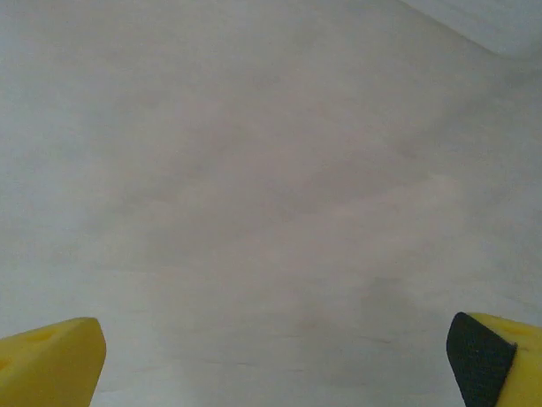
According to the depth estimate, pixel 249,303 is 232 mm from the camera.
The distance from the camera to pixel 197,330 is 238 mm.
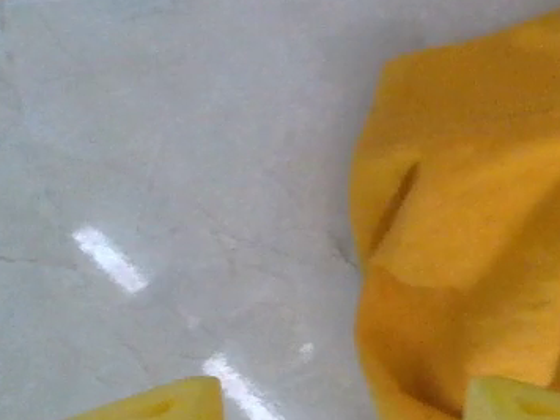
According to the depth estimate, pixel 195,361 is 189 mm from the camera.
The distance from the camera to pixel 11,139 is 182 mm.
